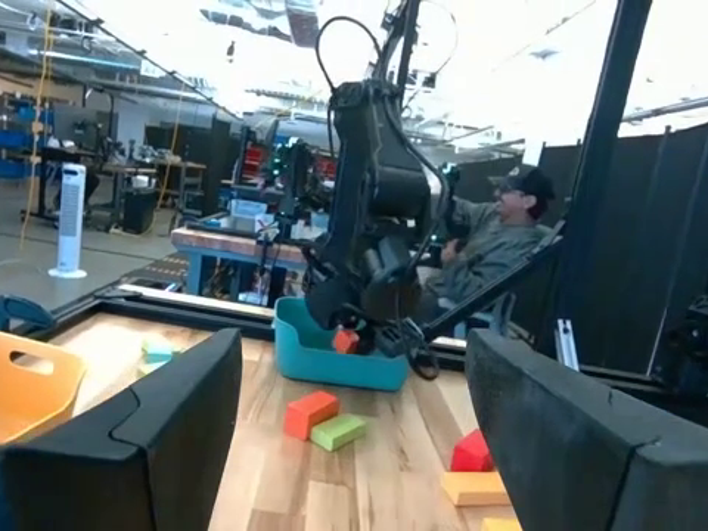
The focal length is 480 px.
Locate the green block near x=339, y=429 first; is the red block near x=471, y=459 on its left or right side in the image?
right
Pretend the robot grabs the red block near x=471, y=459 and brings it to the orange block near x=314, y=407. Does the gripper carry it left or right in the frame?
left
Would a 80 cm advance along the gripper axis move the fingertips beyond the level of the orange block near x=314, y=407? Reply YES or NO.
YES.
